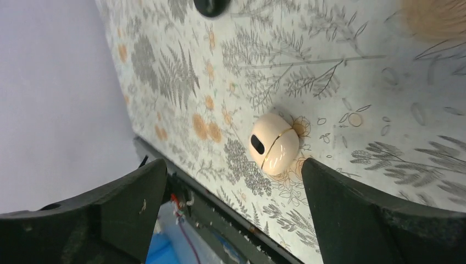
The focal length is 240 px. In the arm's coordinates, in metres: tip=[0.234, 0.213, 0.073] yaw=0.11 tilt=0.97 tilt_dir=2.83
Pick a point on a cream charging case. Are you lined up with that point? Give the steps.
Cream charging case: pixel (274, 140)
Spot straight below the gripper: (308, 129)
Error right in the image ≈ -0.014 m
Error up in the image ≈ -0.009 m
Image right, in the arm's axes = (cos(yaw), sin(yaw)) = (cos(0.11), sin(0.11)) = (0.994, 0.110)
Image up, in the arm's axes = (-sin(yaw), cos(yaw)) = (-0.110, 0.994)
Move = error right × image right + error up × image up = -0.014 × (0.994, 0.110) + (-0.009) × (-0.110, 0.994) = (-0.013, -0.010) m
Goal = tip + move = (0.234, 0.213) + (-0.013, -0.010) = (0.221, 0.203) m
Length of the move = √((-0.013)² + (-0.010)²) = 0.016 m
Lined up (within 0.02 m)? 0.016 < 0.02, so yes
